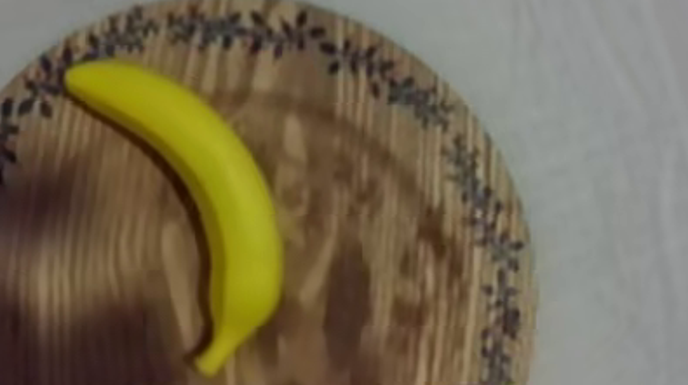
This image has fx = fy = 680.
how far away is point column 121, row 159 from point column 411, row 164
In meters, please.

0.152 meters.

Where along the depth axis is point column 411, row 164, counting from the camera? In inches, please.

14.3 inches.

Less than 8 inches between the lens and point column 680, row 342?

No.

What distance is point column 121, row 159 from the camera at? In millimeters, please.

321 millimeters.

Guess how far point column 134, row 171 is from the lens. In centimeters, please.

32.2 centimeters.

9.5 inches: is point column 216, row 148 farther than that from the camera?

Yes.

